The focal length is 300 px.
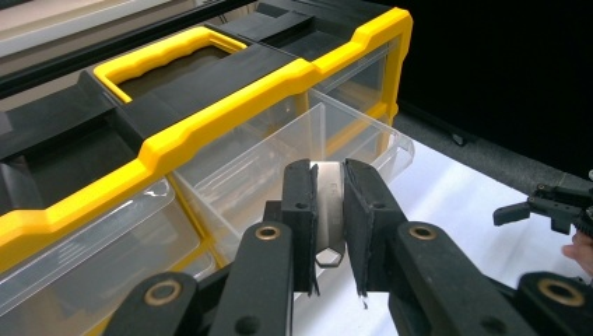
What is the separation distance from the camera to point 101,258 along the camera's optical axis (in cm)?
18.3

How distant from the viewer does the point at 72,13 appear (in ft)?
3.339

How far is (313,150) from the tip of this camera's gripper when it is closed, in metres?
0.139

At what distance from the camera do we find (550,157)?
3.728 feet

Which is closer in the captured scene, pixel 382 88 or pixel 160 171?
pixel 160 171

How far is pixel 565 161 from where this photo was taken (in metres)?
1.110

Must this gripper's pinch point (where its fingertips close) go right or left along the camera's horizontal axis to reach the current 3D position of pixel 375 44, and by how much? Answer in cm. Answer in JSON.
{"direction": "right", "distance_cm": 5.8}

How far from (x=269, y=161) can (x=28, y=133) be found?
0.156 meters

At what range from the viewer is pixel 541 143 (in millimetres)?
1124

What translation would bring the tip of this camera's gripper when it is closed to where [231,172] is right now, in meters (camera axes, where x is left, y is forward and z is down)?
(0.052, 0.084, -0.004)

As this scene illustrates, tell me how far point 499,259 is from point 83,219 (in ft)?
1.620

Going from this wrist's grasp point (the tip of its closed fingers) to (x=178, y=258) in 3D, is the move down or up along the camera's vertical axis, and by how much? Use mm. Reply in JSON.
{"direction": "down", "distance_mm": 60}

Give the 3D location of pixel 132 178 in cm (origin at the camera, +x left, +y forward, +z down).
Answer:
(9.1, 16.7, 0.6)

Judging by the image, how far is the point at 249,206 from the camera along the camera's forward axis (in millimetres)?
228

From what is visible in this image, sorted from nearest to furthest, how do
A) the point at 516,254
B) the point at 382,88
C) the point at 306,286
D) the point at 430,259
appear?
the point at 430,259
the point at 306,286
the point at 382,88
the point at 516,254

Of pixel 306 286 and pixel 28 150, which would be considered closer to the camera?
pixel 306 286

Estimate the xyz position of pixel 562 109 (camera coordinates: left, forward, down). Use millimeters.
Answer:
(-886, 1002, -194)

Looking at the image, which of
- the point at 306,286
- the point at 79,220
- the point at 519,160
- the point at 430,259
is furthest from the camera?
the point at 519,160

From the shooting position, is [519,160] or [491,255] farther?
[519,160]

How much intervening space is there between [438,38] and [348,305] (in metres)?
1.110

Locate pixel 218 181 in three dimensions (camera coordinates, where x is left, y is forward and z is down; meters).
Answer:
(0.050, 0.194, 0.008)

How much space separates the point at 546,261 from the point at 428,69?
1.015 m

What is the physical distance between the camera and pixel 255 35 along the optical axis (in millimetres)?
271

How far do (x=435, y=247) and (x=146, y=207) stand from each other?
157 millimetres

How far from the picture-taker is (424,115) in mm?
1428

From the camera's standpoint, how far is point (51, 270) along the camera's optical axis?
0.488 ft

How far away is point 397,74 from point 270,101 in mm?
169
